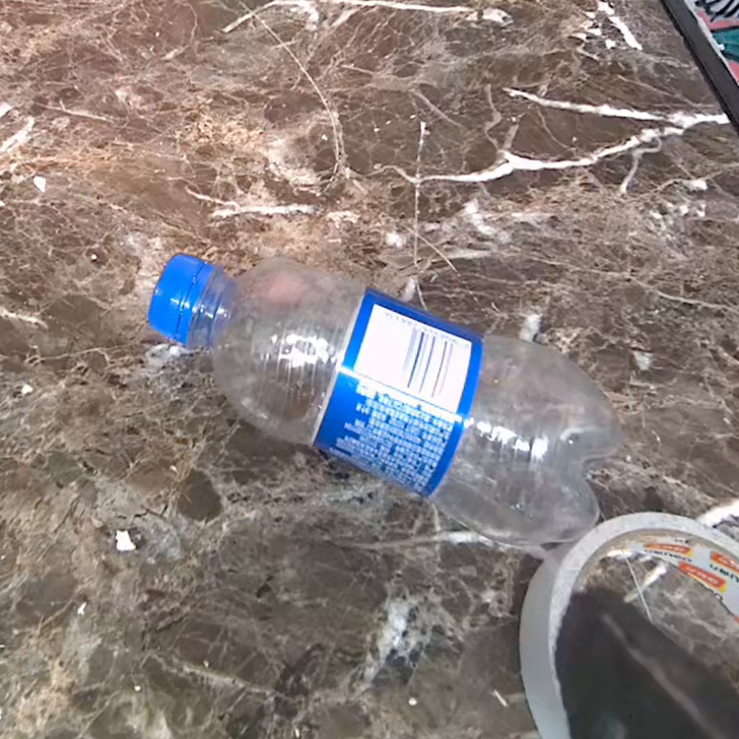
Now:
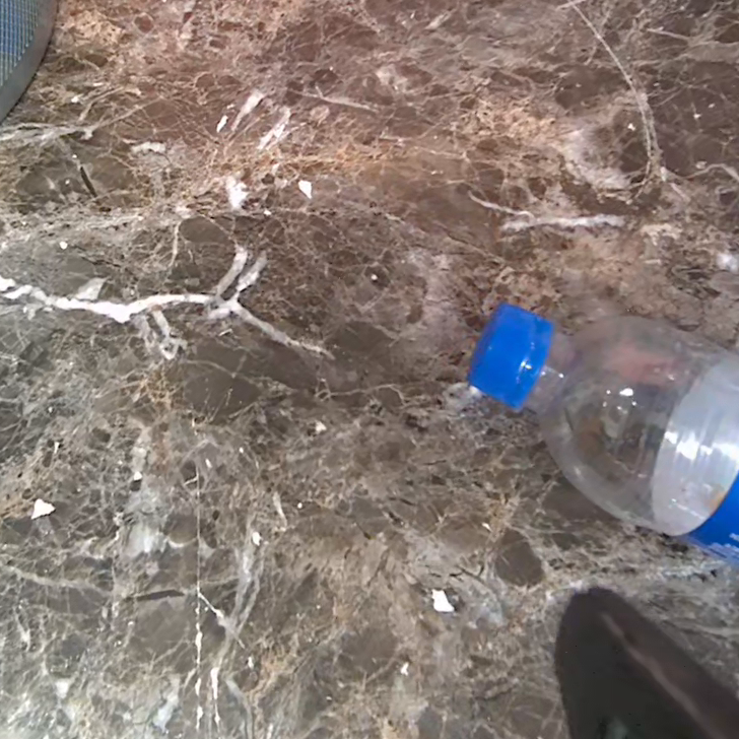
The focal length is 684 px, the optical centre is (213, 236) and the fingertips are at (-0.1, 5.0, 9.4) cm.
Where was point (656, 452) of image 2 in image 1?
[288, 363]
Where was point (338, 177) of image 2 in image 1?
[71, 174]
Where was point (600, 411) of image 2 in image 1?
[243, 330]
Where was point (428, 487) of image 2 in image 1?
[123, 437]
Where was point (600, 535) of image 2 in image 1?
[275, 469]
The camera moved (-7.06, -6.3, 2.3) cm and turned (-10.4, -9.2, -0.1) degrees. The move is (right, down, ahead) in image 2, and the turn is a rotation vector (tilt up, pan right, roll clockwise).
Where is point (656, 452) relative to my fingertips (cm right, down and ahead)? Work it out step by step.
Match in image 1: (288, 363)
Lens distortion: small
Without the rotation = (288, 363) rotated by (10.4, 9.2, 0.1) degrees = (400, 239)
Shift in x = 400 - 656 = -256 px
Pixels from centre = 400 - 213 = 187 px
Depth = (focal length * move right - pixels from centre * move ahead) / shift = (684 * (-7.06) - 187 * 2.3) / (-256) = (-4829.04 - 430.1) / (-256) = -5259.14 / (-256) = 20.5 cm
Right of the camera ~ 13.3 cm
Down from the camera ~ 6.0 cm
From the fingertips = (right, down, depth) - fingertips = (13.3, 6.0, 20.5) - (-0.1, 5.0, 9.4) = (13.4, 1.0, 11.1) cm
Between the fingers? no
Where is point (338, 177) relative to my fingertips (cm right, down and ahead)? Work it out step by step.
Match in image 1: (71, 174)
Lens distortion: small
Without the rotation = (71, 174) rotated by (10.4, 9.2, 0.1) degrees = (180, 47)
Shift in x = 180 - 338 = -158 px
Pixels from centre = 180 - 213 = -33 px
Depth = (focal length * move right - pixels from centre * move ahead) / shift = (684 * (-7.06) - (-33) * 2.3) / (-158) = (-4829.04 - (-75.9)) / (-158) = -4753.14 / (-158) = 30.1 cm
Right of the camera = (x - centre x) * depth / focal length = (338 - 213) * 30.1 / 684 = 5.5 cm
Down from the camera = (y - centre y) * depth / focal length = (177 - 236) * 30.1 / 684 = -2.6 cm
From the fingertips = (right, down, depth) - fingertips = (5.5, -2.6, 30.1) - (-0.1, 5.0, 9.4) = (5.6, -7.6, 20.7) cm
Between the fingers? no
